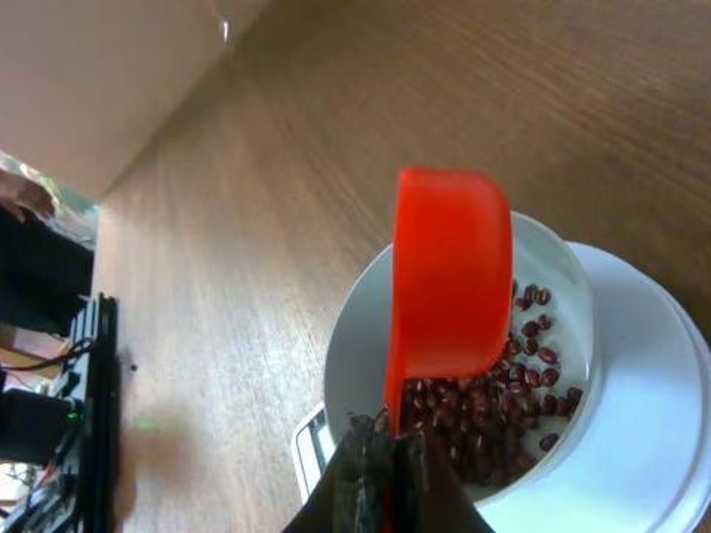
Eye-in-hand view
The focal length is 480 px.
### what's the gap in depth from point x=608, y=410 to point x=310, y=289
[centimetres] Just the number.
22.2

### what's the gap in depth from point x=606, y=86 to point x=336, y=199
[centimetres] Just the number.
13.7

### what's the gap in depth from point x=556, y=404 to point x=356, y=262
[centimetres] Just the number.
19.0

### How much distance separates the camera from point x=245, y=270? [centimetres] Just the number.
47.8

